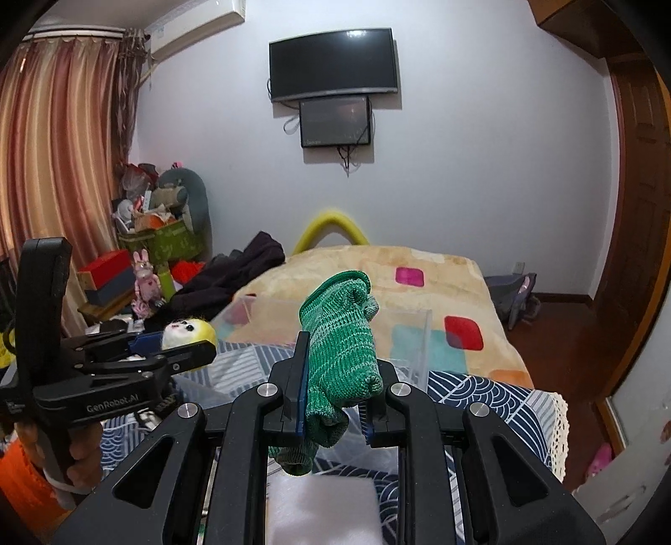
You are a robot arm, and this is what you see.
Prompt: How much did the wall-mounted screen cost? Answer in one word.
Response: Unknown

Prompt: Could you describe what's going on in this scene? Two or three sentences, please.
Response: A black gripper is holding a green knitted item above a bed or table area covered with a blue and white patterned cloth, where a clear plastic bin sits. Another black gripper device is held by a hand on the left. Behind them are a colourful blanket, piles of belongings, striped curtains, and a screen mounted on a pale wall.

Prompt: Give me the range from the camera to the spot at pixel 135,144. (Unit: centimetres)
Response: 154.7

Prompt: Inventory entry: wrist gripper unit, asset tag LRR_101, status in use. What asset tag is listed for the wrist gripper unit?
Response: The asset tag listed is LRR_101.

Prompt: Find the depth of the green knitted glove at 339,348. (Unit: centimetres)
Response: 8.7

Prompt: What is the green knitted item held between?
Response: It is held between the two black jaws of the gripper.

